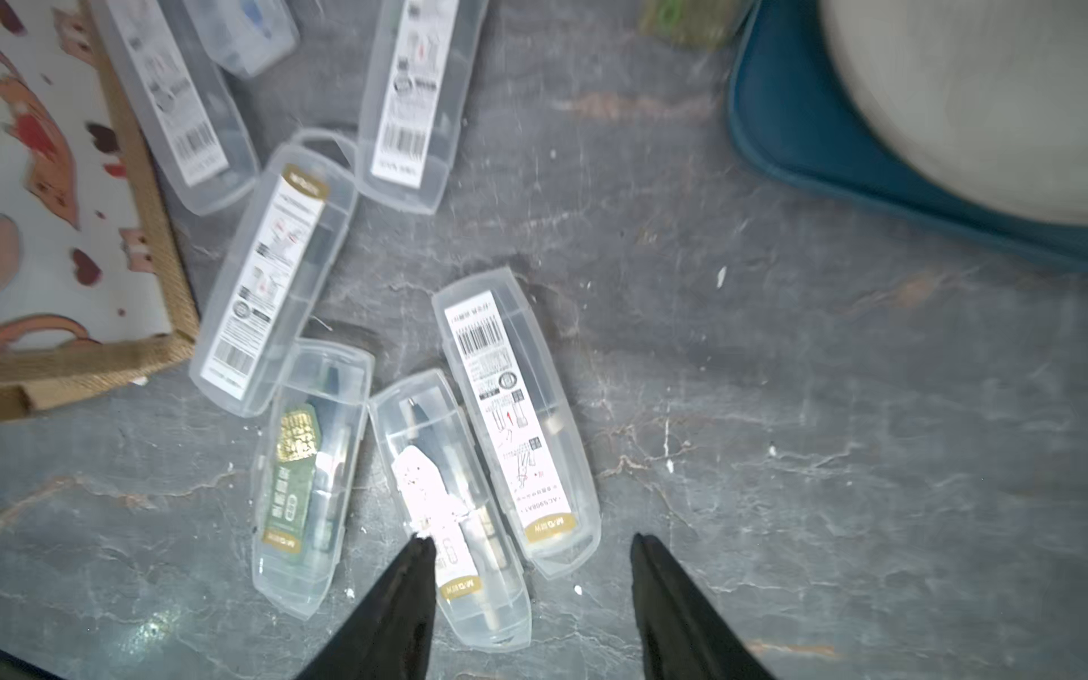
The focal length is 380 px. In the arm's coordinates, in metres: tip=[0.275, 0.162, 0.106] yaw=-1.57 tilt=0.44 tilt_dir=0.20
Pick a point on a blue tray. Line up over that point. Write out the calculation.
Blue tray: at (799, 131)
Where the gripper would land: (553, 446)
Gap right in the image ~ 0.108 m
Gap up in the image ~ 0.137 m
Image right, in the arm's axes = (cos(yaw), sin(yaw)) = (cos(-1.57), sin(-1.57)) = (0.001, -1.000)
Image up, in the arm's axes = (-sin(yaw), cos(yaw)) = (1.000, 0.001)
Move = gap right * image right + gap up * image up = 0.108 * (0.001, -1.000) + 0.137 * (1.000, 0.001) = (0.137, -0.108) m
Goal = tip + move = (0.275, 0.162) + (0.137, -0.108) = (0.412, 0.054) m
Length of the move = sqrt(0.137**2 + (-0.108)**2) = 0.174 m
Lined up before moving (within 0.02 m)? 0.174 >= 0.02, so no
